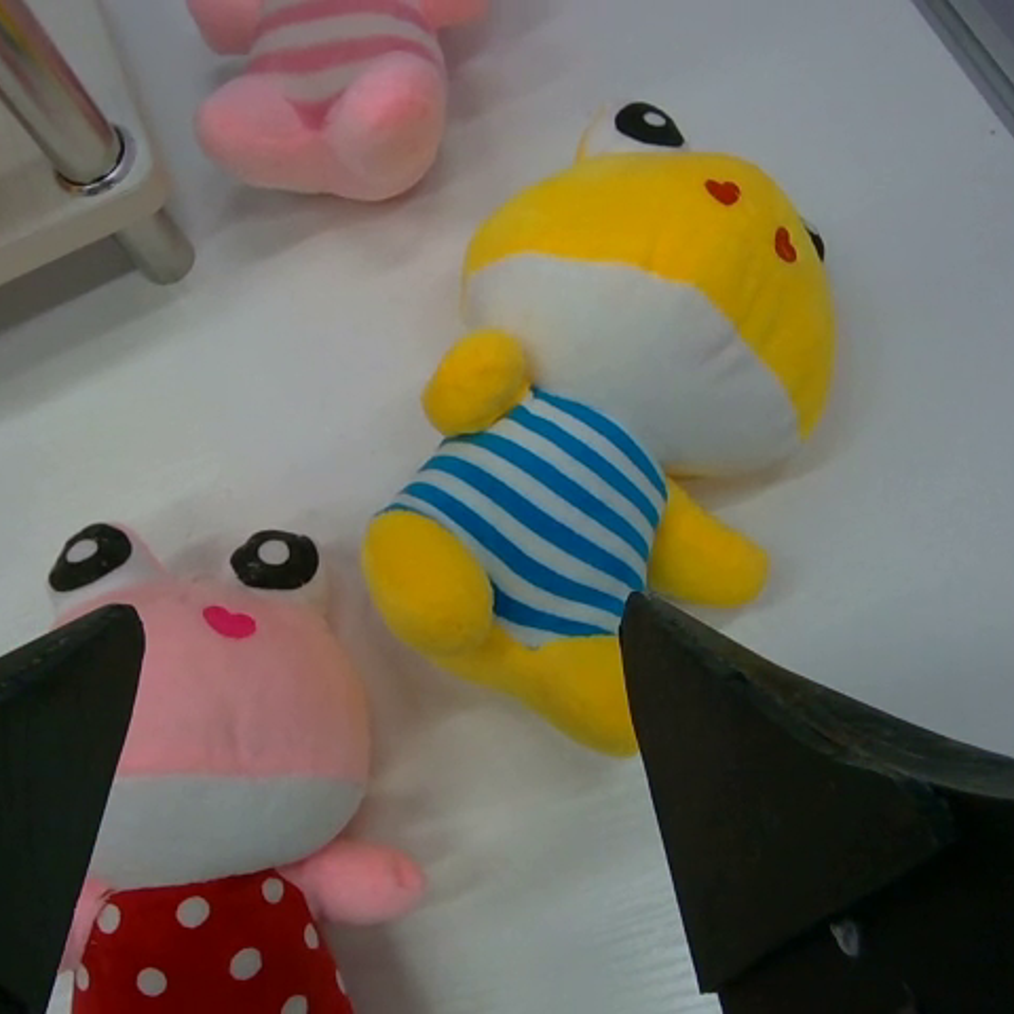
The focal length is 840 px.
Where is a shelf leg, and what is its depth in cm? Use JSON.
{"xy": [3, 36], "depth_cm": 23.4}
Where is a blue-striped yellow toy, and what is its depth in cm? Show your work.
Position in the image: (645, 349)
Edge pixels: (516, 696), (711, 153)
Size in pixels = √((711 - 516)² + (696 - 153)²) = 577 px
Actual size ≈ 16.9 cm
Distance = focal length × actual size / size in pixels = 840 × 16.9 / 577 = 24.6 cm
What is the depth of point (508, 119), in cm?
34.9
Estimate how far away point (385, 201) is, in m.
0.348
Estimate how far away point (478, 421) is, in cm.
23.8
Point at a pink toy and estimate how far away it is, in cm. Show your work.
Position in the image: (334, 110)
Edge pixels: (208, 100), (444, 100)
Size in pixels = 444 - 208 = 236 px
Actual size ≈ 8.5 cm
Distance = focal length × actual size / size in pixels = 840 × 8.5 / 236 = 30.3 cm
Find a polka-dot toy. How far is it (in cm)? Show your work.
Position in the image: (231, 945)
Edge pixels: (89, 943), (322, 943)
Size in pixels = 322 - 89 = 233 px
Actual size ≈ 6.2 cm
Distance = focal length × actual size / size in pixels = 840 × 6.2 / 233 = 22.4 cm
